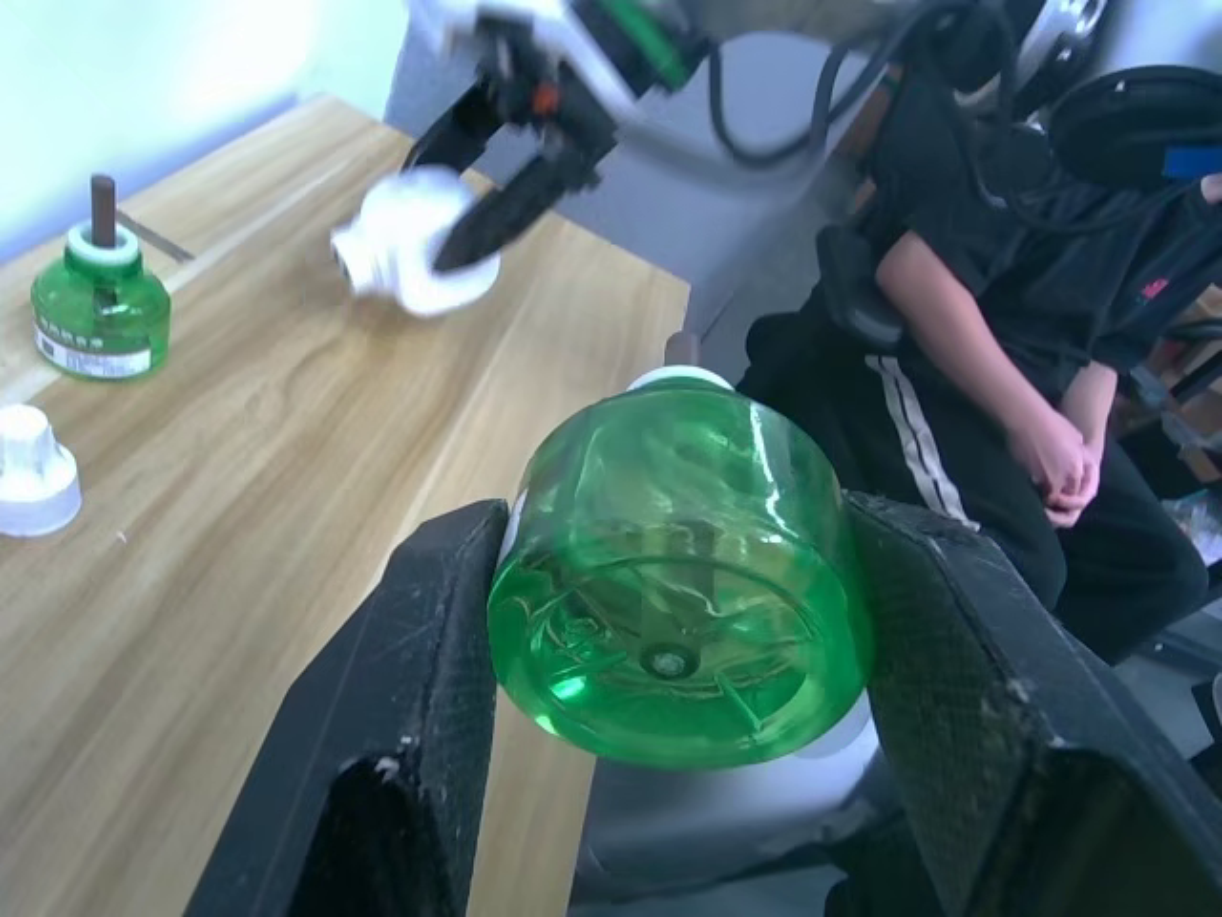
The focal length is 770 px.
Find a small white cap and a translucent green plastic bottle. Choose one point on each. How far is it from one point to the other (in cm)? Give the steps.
Small white cap: at (41, 486), depth ≈ 24.9 cm
Translucent green plastic bottle: at (676, 616), depth ≈ 8.3 cm
Difference across the image ≈ 19.5 cm
Depth difference = 24.9 - 8.3 = 16.6 cm
Distance = √(difference across the image² + depth difference²) = √(19.5² + 16.6²) = 25.6 cm
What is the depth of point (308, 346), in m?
0.362
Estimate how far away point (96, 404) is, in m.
0.295
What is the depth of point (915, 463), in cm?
90.0
